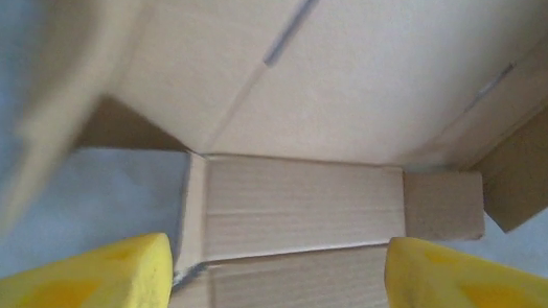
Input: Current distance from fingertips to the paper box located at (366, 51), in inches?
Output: 4.2
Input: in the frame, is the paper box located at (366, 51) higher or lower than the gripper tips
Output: higher
